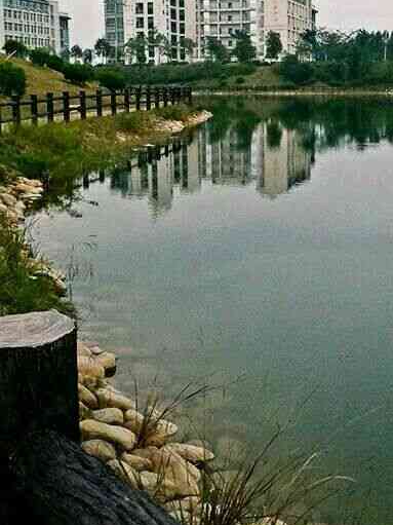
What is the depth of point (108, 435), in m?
4.613
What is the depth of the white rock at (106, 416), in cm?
495.5
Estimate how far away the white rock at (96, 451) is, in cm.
431.2
